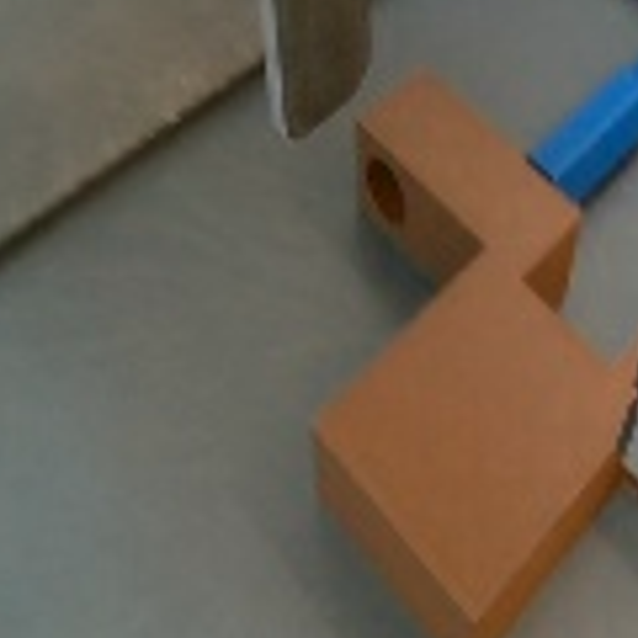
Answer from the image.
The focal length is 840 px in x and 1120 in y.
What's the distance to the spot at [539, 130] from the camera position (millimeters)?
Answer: 316 mm
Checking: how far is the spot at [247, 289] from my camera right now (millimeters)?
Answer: 285 mm
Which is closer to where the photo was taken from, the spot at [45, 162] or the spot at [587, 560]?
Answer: The spot at [587, 560]
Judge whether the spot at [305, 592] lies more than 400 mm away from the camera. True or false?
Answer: False
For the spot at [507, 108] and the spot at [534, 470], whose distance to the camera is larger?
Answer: The spot at [507, 108]
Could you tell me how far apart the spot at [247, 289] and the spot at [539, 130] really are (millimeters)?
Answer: 121 mm
